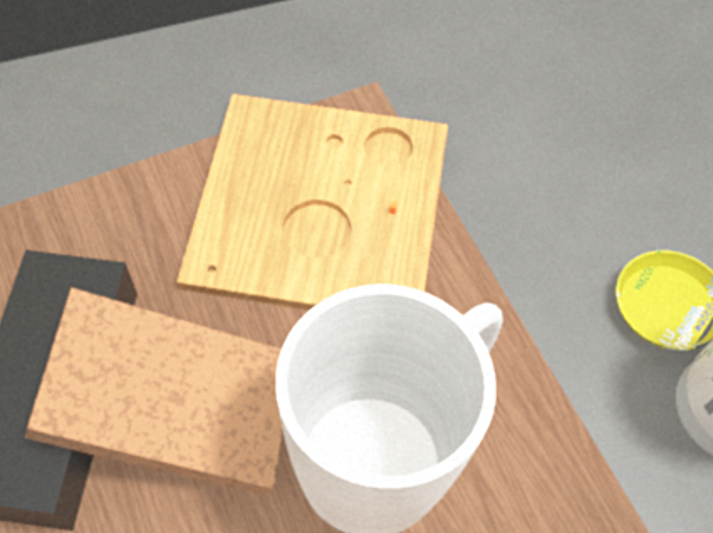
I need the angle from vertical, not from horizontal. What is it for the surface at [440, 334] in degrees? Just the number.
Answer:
1
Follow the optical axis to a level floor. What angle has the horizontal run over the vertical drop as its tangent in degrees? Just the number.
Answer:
31
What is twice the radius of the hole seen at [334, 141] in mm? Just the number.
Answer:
11
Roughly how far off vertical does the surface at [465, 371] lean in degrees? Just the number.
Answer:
1
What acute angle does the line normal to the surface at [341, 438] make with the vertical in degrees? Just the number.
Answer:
0
